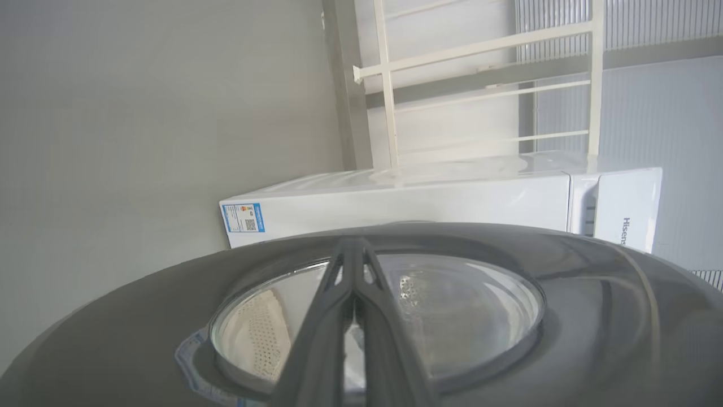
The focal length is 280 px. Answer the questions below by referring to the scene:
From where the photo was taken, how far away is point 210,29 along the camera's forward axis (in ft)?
2.126

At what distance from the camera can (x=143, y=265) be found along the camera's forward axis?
470 millimetres

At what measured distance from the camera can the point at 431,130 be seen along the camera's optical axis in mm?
1153

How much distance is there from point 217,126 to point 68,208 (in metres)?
0.335

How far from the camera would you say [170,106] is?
0.544 meters

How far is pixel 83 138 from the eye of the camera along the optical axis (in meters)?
0.406

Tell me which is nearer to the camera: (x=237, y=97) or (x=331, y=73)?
(x=237, y=97)

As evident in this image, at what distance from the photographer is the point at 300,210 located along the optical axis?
0.568m

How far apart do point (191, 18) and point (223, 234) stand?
493 mm

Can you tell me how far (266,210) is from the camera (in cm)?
60.3

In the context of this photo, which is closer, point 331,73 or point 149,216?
point 149,216

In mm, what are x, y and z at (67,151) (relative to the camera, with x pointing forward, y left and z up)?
(387, 433, 68)

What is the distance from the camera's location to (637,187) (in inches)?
13.85

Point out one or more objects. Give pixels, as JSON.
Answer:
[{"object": "washing machine door", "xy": [565, 351]}]

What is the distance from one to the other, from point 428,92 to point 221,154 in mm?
818

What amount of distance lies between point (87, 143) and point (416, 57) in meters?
0.983

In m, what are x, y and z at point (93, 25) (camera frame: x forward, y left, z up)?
(0.424, 0.439, 0.283)

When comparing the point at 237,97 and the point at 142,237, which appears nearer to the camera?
the point at 142,237
